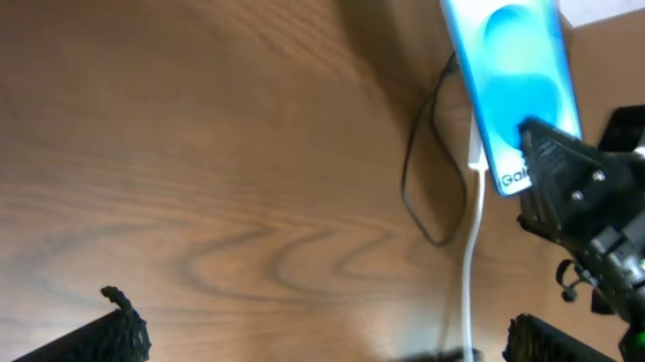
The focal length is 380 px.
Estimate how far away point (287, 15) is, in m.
0.389
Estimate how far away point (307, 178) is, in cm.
42.0
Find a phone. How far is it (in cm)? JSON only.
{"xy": [512, 80], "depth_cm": 26.3}
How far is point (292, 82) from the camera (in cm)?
39.9
